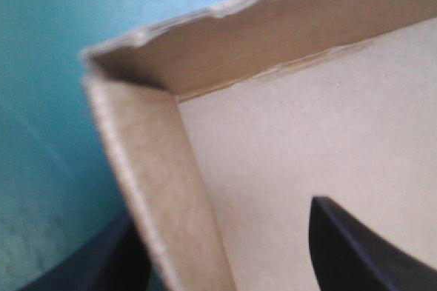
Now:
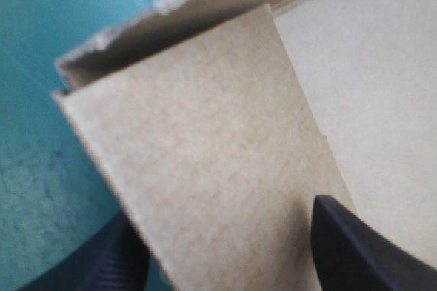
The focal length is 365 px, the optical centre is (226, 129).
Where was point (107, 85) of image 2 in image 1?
moved
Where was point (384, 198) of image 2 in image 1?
hidden
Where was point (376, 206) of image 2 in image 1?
hidden
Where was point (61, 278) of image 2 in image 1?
on the gripper
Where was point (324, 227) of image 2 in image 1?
on the gripper
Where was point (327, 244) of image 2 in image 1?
on the gripper
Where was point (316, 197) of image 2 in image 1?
on the gripper
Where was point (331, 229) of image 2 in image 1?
on the gripper
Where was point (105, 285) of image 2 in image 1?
on the gripper
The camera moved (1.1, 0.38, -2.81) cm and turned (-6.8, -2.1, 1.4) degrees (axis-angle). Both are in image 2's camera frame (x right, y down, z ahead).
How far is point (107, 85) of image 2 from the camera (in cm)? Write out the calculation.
Same point in image 1: it moved, so can't triangulate
Estimated depth ≈ 7.5 cm
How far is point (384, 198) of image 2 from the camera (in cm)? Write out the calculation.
Same point in image 1: hidden, so can't triangulate
Estimated depth ≈ 21.7 cm
